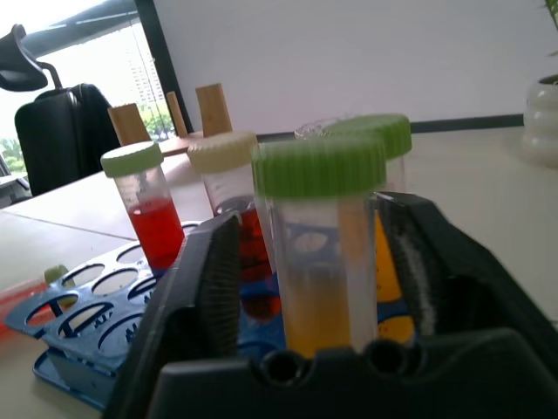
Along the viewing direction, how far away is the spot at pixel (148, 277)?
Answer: The depth is 219 mm.
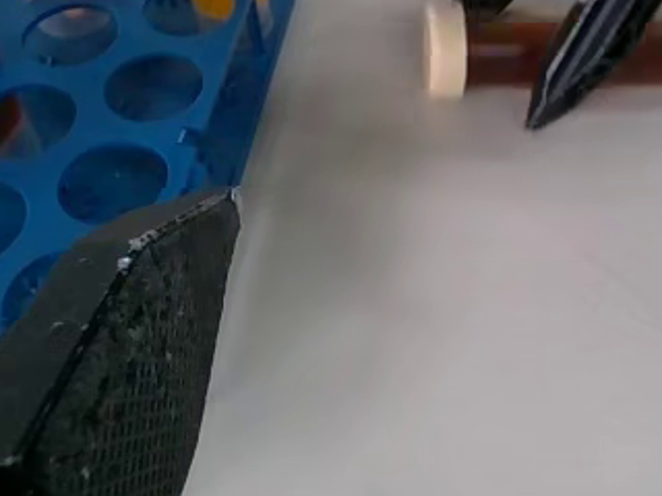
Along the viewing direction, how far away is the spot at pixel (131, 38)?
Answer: The depth is 256 mm.
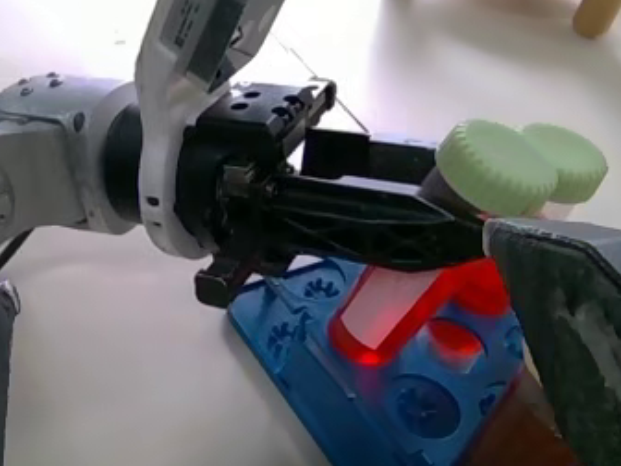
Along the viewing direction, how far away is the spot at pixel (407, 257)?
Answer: The depth is 238 mm.
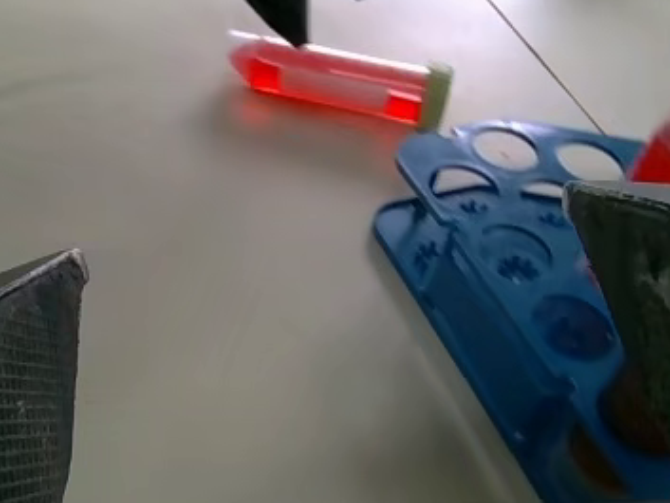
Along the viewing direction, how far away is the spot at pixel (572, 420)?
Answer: The depth is 231 mm.
